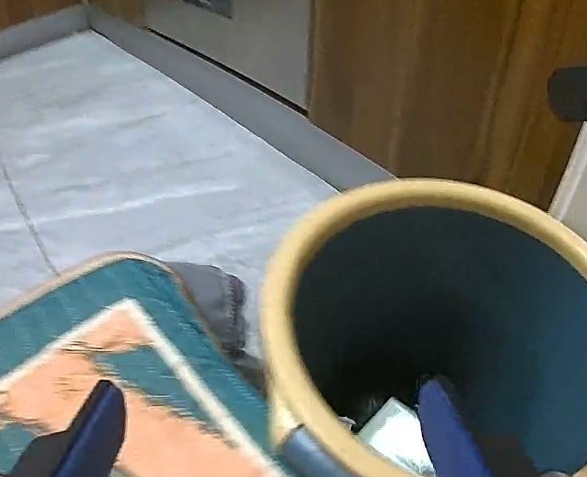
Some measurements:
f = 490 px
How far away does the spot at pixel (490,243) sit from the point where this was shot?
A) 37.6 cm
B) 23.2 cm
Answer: A
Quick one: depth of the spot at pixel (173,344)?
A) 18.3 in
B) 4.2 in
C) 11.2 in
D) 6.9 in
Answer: C
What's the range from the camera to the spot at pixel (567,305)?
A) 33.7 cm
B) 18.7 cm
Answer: A
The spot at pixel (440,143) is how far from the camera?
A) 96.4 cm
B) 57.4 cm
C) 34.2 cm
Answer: B
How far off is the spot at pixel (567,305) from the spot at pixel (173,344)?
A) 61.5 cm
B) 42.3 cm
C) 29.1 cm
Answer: C
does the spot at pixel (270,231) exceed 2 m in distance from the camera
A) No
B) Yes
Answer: A
